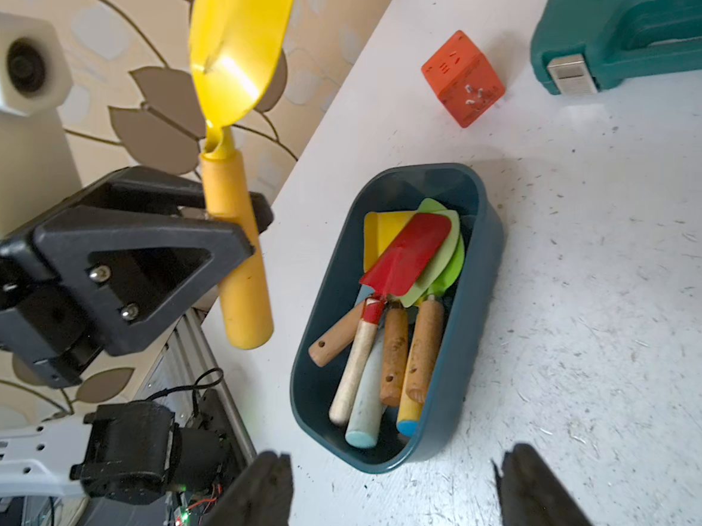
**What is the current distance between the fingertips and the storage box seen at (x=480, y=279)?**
242 mm in a straight line.

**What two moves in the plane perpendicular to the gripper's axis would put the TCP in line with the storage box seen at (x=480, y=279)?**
It's 74 mm right and 79 mm down.

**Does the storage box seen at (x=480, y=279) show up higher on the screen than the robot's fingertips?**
Yes.

